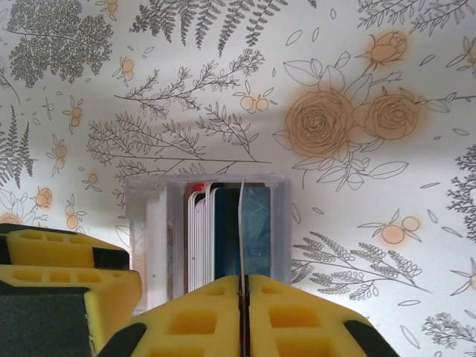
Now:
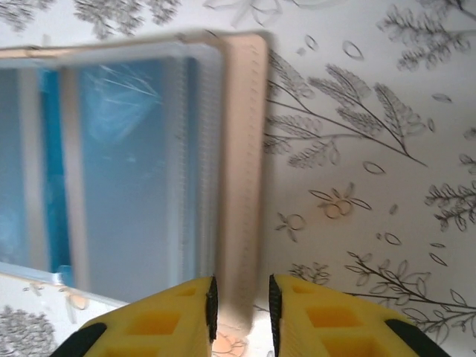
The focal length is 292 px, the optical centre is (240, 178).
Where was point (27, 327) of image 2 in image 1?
out of view
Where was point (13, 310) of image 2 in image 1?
out of view
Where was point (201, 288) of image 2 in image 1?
on the gripper
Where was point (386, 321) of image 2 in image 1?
on the gripper
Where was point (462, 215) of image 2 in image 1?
out of view
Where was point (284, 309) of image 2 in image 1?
on the gripper
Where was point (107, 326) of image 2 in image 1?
on the gripper
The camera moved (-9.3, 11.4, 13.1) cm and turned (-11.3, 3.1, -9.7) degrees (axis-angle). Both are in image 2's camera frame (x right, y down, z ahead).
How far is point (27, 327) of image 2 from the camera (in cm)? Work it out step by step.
Same point in image 1: out of view, so can't triangulate
Depth ≈ 14.7 cm
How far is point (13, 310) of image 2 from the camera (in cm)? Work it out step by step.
Same point in image 1: out of view, so can't triangulate
Depth ≈ 14.8 cm
